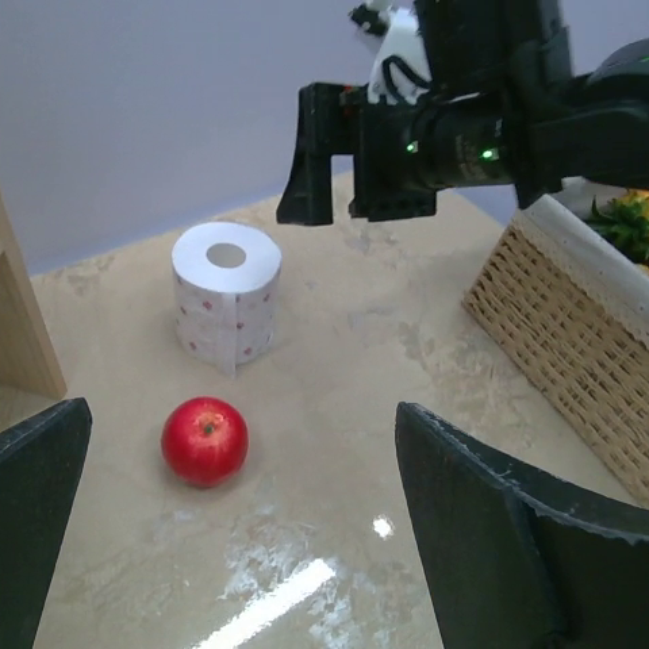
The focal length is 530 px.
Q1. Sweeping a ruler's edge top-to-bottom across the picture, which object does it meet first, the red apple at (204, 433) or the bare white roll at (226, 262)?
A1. the bare white roll

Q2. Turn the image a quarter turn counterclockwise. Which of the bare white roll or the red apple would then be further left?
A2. the bare white roll

